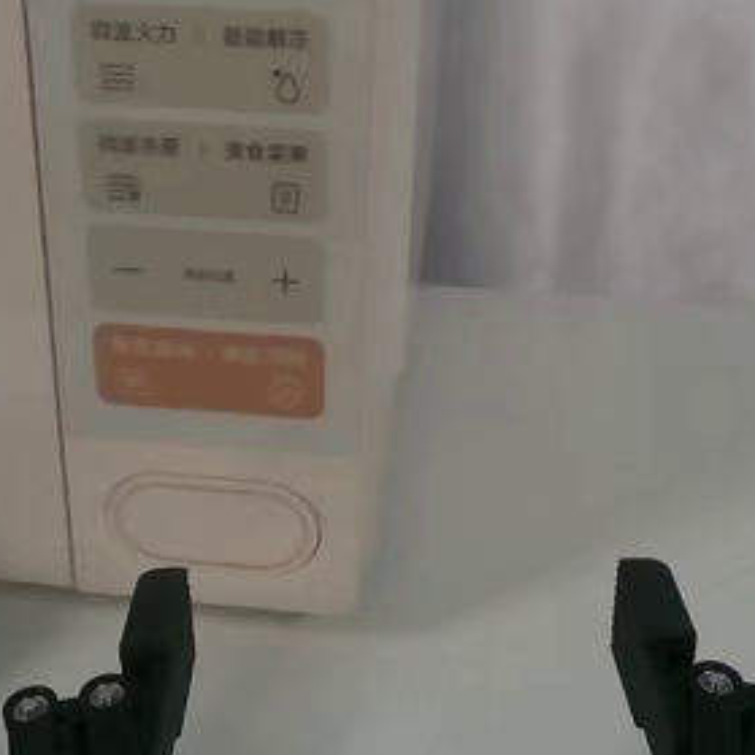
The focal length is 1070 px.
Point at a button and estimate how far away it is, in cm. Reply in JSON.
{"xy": [171, 518], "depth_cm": 28.8}
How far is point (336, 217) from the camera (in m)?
0.25
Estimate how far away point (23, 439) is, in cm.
28.5
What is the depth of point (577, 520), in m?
0.36
